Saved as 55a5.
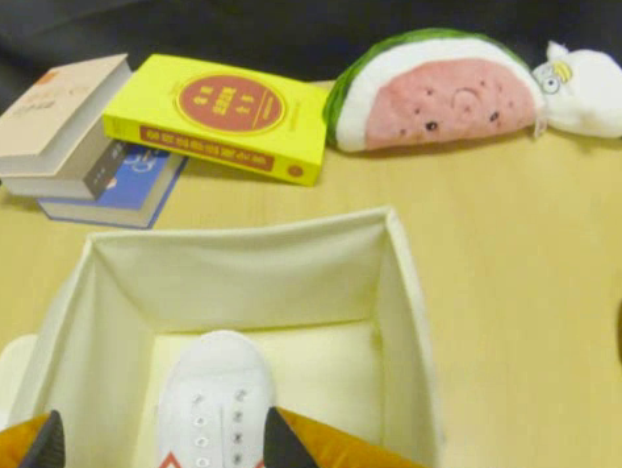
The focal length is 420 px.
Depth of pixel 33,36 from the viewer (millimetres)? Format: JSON {"estimate_mm": 584}
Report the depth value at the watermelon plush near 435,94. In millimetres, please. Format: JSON {"estimate_mm": 461}
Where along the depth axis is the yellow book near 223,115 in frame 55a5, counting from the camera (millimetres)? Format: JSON {"estimate_mm": 479}
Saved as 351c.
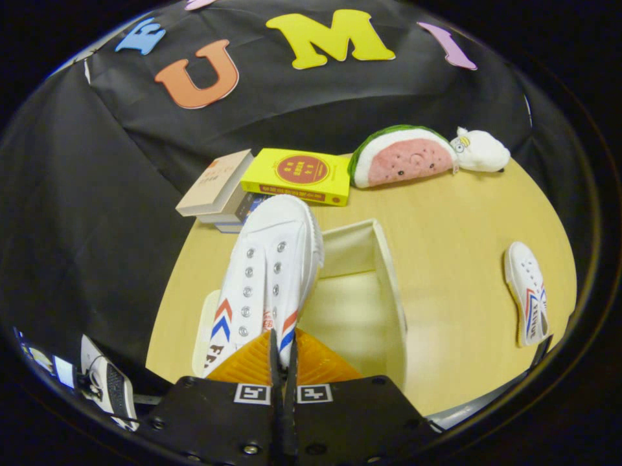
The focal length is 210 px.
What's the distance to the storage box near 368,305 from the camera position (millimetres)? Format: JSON {"estimate_mm": 309}
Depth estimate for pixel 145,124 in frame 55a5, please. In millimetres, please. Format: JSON {"estimate_mm": 443}
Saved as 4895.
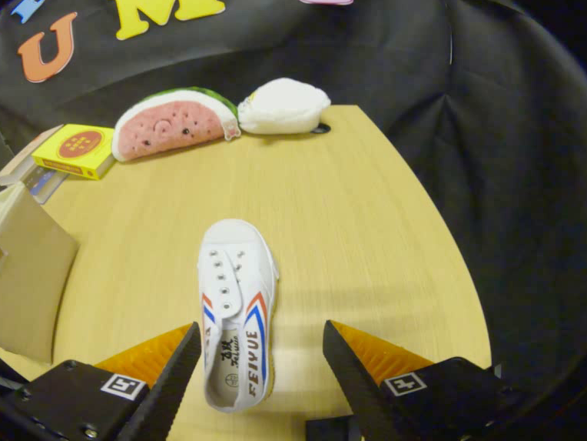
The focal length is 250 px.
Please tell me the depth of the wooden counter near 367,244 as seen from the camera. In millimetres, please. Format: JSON {"estimate_mm": 295}
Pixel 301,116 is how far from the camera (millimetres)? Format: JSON {"estimate_mm": 434}
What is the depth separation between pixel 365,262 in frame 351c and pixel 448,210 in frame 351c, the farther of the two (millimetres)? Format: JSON {"estimate_mm": 92}
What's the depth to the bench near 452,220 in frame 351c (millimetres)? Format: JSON {"estimate_mm": 383}
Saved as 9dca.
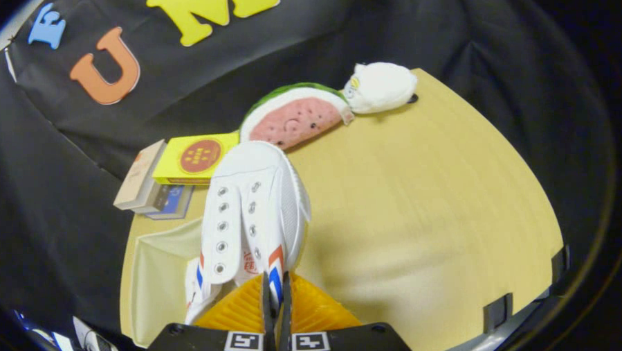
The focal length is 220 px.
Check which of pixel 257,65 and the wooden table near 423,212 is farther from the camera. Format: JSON {"estimate": "pixel 257,65"}
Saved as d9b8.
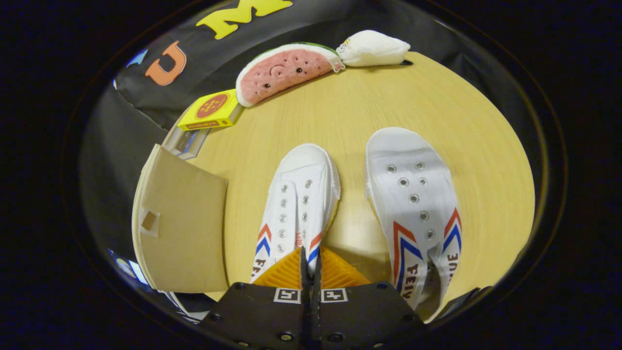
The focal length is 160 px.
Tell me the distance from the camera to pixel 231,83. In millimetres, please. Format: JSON {"estimate_mm": 508}
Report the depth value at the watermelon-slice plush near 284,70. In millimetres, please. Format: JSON {"estimate_mm": 279}
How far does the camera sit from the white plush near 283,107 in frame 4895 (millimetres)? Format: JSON {"estimate_mm": 421}
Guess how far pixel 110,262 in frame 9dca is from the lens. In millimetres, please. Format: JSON {"estimate_mm": 628}
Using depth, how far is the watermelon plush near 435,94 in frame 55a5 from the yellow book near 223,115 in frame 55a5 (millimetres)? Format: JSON {"estimate_mm": 256}
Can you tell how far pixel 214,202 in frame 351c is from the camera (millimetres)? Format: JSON {"estimate_mm": 448}
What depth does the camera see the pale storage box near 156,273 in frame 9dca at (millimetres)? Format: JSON {"estimate_mm": 311}
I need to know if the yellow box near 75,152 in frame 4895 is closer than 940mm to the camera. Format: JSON {"estimate": true}
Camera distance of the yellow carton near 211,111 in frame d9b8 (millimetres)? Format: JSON {"estimate_mm": 374}
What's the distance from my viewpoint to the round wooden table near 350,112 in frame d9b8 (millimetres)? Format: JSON {"estimate_mm": 237}
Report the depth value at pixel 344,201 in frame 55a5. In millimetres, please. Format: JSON {"estimate_mm": 479}
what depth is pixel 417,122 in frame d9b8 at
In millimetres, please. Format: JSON {"estimate_mm": 180}
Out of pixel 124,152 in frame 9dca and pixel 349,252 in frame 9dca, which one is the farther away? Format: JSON {"estimate": "pixel 124,152 in frame 9dca"}
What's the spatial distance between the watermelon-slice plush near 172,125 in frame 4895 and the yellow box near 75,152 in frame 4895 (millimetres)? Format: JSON {"estimate_mm": 304}
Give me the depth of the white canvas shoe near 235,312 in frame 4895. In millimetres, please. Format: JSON {"estimate_mm": 193}
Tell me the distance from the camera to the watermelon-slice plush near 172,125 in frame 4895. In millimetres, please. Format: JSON {"estimate_mm": 421}
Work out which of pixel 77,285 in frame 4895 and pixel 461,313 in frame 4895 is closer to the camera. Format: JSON {"estimate": "pixel 461,313 in frame 4895"}
